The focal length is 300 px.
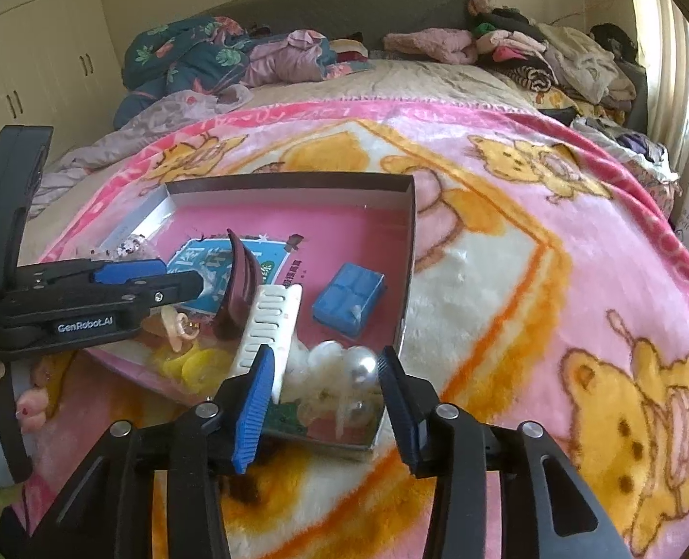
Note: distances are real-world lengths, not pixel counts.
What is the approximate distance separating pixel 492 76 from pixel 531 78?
277mm

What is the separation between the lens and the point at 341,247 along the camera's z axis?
0.813 ft

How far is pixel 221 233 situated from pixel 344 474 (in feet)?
0.807

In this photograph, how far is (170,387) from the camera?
0.163 m

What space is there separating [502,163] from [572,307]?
24.4cm

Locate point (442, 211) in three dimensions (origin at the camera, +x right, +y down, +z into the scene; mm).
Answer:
(95, -65, 273)

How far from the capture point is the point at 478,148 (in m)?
0.376

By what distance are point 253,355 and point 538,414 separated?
0.164 meters

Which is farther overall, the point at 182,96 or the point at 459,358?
the point at 182,96

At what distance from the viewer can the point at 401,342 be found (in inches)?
5.54

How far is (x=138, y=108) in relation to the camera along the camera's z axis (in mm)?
878

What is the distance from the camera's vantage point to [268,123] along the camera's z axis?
532 millimetres

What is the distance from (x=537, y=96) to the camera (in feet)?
3.179

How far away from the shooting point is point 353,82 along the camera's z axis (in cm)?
85.4

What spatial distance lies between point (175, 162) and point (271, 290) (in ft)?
1.509

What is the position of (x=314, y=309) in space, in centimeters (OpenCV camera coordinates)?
(-1.8, 1.7, 17.5)

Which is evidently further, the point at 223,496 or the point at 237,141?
the point at 237,141

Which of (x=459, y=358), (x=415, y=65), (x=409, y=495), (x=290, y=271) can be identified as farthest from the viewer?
(x=415, y=65)

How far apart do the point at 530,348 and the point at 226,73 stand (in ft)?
4.298

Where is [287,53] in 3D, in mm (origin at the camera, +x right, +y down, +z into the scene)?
(-212, -906, 921)

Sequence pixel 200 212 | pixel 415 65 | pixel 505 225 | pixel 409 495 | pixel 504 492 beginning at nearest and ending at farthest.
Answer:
pixel 504 492
pixel 409 495
pixel 505 225
pixel 200 212
pixel 415 65

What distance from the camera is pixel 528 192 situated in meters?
0.290
